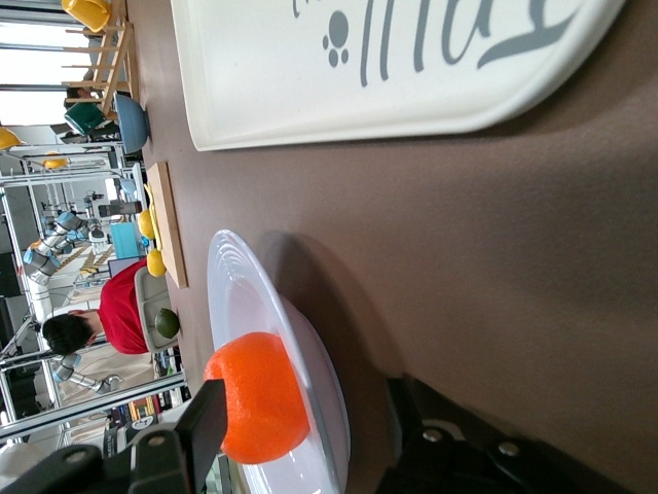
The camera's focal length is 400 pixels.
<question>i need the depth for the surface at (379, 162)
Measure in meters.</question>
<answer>Depth: 0.14 m.</answer>
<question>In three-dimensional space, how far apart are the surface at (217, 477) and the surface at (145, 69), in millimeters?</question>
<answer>That's roughly 781 mm.</answer>
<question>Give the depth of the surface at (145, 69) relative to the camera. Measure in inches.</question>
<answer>Around 31 in.</answer>
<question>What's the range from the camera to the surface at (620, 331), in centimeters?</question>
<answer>8 cm or so.</answer>
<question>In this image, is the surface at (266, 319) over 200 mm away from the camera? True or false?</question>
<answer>True</answer>
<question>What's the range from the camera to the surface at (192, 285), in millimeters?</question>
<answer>Around 685 mm.</answer>
